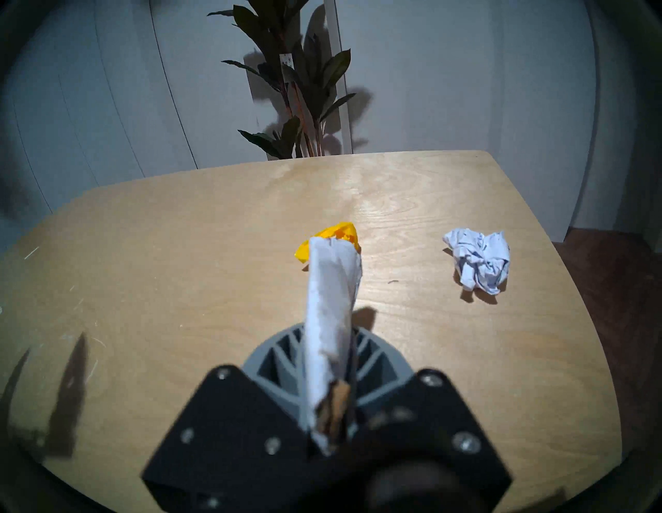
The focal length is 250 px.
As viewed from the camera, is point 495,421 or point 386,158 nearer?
point 495,421

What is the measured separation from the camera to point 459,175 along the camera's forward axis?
306 mm

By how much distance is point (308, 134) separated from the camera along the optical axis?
1.332 metres

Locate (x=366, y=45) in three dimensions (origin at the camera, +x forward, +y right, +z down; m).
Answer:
(1.180, 0.206, -1.115)

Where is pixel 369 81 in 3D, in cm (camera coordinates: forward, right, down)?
(128.9, 23.3, -96.4)

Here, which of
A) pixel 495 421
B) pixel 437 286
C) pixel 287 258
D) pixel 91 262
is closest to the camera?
pixel 495 421

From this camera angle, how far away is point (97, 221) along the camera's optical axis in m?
0.424

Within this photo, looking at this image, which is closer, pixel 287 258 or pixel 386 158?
pixel 287 258

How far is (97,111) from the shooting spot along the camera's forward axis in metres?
1.433

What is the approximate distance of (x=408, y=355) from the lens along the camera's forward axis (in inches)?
5.07

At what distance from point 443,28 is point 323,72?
0.643 m

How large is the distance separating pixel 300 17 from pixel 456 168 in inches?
50.21

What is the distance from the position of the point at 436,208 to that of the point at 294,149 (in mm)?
1235

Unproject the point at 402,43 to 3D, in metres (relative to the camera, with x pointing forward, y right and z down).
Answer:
(1.126, 0.383, -1.091)

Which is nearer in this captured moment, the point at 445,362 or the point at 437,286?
the point at 445,362

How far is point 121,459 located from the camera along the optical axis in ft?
0.314

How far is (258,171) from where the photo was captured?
459 millimetres

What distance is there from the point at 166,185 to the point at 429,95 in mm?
1353

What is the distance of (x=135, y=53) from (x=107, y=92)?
0.412 m

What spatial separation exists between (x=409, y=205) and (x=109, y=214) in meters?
0.545

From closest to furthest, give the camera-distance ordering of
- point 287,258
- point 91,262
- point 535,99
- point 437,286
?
point 437,286, point 287,258, point 91,262, point 535,99

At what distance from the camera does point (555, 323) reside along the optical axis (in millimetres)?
125

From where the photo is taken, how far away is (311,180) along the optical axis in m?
0.374
